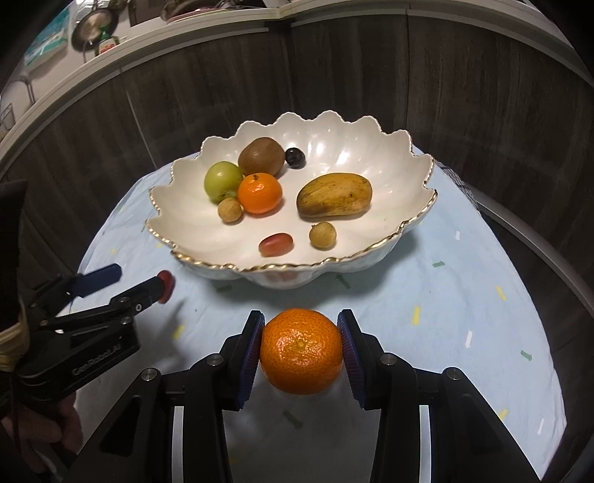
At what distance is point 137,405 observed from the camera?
0.048 m

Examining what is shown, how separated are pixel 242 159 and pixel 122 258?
201 millimetres

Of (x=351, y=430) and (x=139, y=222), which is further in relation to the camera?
(x=139, y=222)

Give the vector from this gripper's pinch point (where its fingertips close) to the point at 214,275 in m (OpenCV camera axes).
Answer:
(-0.059, -0.024, 0.016)

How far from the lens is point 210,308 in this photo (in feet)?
0.589

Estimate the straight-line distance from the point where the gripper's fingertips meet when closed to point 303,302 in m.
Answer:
0.046

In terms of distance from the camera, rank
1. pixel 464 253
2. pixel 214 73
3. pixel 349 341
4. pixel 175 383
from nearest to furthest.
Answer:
pixel 175 383, pixel 349 341, pixel 464 253, pixel 214 73

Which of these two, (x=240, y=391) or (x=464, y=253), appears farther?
(x=464, y=253)

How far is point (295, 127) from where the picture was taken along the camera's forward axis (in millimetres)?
293

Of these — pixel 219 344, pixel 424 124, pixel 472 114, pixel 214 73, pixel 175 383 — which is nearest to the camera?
pixel 175 383

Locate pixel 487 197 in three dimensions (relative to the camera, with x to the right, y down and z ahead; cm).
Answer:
(34.6, -10.8, 30.8)

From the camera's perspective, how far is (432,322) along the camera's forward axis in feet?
0.480

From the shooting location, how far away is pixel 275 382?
0.094 metres

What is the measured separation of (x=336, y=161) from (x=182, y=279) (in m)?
0.233

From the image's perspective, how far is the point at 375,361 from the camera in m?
0.074

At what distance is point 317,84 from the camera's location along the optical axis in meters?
0.470

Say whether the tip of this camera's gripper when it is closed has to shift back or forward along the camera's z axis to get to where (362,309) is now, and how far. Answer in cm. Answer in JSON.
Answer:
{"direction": "forward", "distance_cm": 3.6}

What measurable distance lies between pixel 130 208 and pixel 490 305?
1.612ft

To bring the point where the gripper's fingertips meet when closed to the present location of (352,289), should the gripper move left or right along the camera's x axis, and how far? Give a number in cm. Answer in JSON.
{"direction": "right", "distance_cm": 4.0}

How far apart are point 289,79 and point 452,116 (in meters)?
0.474

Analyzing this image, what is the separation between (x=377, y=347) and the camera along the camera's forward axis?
0.083m

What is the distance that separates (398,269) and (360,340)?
0.374 ft

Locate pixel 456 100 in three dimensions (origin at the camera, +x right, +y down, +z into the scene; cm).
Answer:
(26.2, -26.3, 24.9)

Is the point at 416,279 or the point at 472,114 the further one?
the point at 472,114

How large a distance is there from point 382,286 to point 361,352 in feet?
0.343

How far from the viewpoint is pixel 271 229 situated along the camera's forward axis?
0.223 metres

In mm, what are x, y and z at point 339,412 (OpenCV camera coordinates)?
(24, 98, 117)
